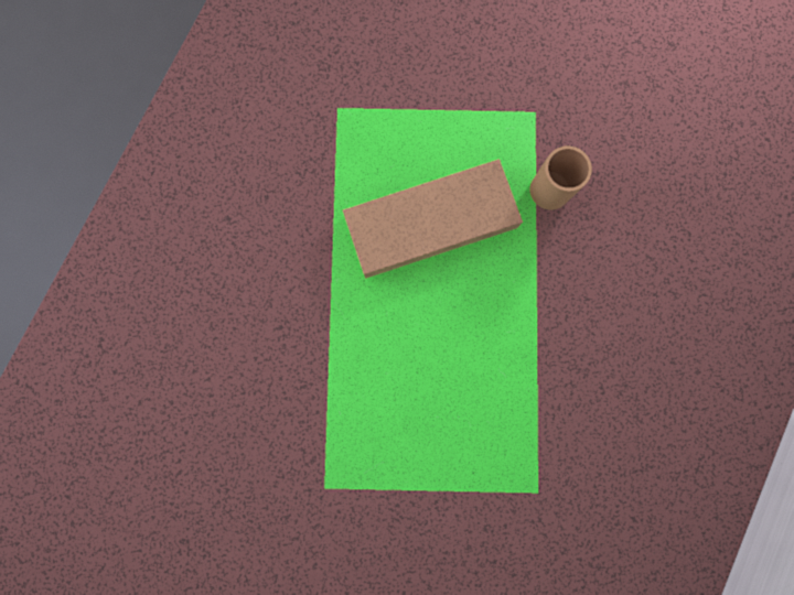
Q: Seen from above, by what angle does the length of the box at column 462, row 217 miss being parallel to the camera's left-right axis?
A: 19°
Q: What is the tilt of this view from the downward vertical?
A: 7°
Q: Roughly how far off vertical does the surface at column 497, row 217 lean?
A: 90°
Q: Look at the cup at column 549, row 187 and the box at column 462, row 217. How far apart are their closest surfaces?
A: 33 mm
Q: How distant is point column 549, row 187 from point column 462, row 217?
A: 116 mm
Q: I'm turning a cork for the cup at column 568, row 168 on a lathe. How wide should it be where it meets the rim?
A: 50 mm
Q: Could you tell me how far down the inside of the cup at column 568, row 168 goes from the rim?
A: 86 mm
